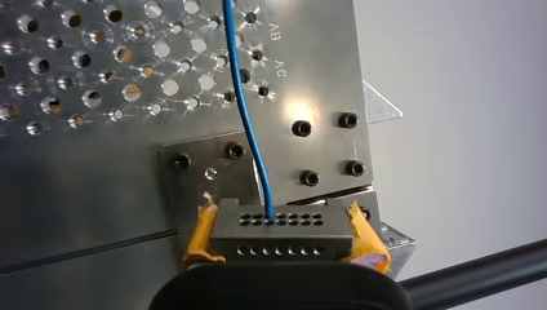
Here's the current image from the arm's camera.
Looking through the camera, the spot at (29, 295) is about 20.9 cm away.
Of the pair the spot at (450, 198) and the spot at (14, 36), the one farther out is the spot at (450, 198).
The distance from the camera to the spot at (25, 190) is 20.2 cm.
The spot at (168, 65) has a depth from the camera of 20.9 cm.
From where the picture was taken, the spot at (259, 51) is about 21.9 cm away.
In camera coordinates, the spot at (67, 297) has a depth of 21.4 cm.
